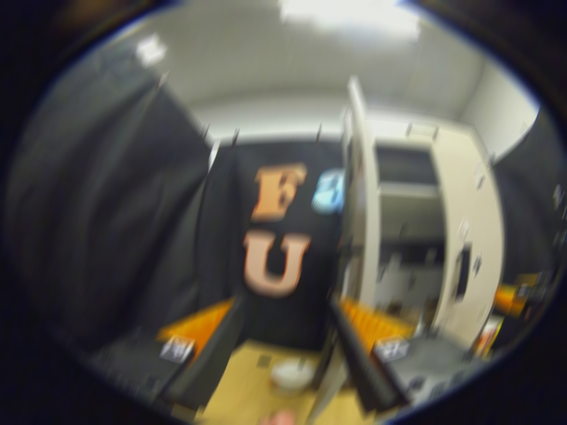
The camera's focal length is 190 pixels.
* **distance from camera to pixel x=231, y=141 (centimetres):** 114
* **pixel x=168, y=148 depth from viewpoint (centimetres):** 71
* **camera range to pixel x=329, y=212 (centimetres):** 90
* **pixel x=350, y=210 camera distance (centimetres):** 46
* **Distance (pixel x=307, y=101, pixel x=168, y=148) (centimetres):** 149
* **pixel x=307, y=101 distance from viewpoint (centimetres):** 160
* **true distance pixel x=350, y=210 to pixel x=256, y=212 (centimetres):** 60
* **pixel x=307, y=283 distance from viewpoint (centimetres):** 84
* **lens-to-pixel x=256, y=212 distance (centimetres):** 97
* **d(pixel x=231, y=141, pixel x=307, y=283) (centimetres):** 107
